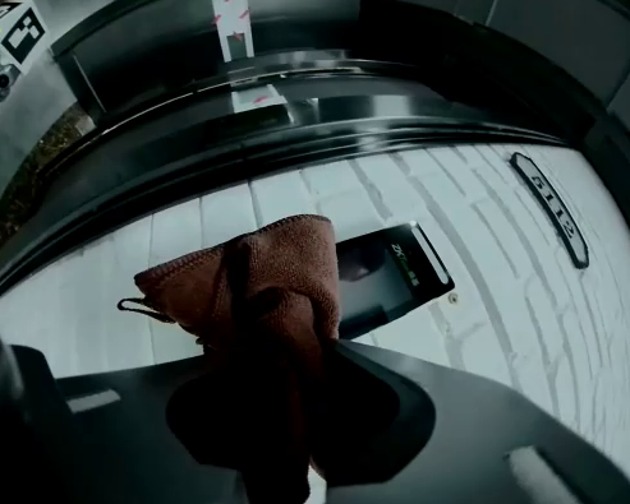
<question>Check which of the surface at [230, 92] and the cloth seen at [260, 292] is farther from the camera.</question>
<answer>The surface at [230, 92]</answer>
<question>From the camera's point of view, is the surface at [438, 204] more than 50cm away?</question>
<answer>Nope</answer>
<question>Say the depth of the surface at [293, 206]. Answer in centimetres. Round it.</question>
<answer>Roughly 19cm</answer>
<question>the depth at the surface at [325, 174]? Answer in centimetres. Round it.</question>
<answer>Roughly 21cm</answer>
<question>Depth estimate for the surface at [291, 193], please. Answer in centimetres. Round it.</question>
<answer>Roughly 20cm</answer>
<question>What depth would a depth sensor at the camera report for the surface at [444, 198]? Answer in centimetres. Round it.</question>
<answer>Roughly 21cm</answer>
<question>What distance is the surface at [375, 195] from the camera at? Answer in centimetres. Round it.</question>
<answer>Roughly 20cm</answer>
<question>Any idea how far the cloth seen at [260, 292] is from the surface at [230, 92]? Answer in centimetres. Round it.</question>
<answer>Roughly 106cm</answer>
